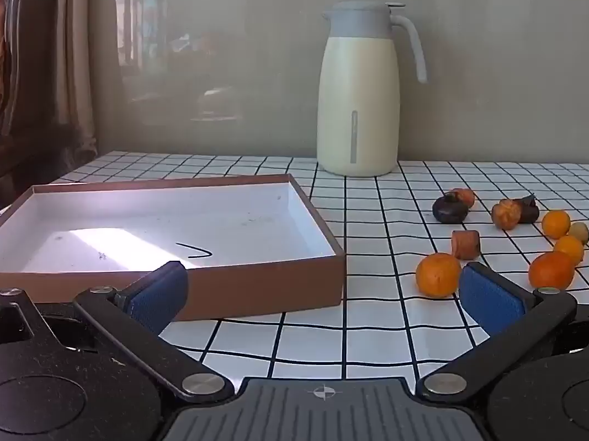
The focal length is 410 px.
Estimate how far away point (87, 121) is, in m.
0.765
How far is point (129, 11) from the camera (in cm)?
73.4
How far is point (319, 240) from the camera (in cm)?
37.2
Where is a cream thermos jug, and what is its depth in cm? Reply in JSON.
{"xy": [358, 94], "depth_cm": 61.4}
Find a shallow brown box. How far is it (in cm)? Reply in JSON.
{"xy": [251, 284], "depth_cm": 29.5}
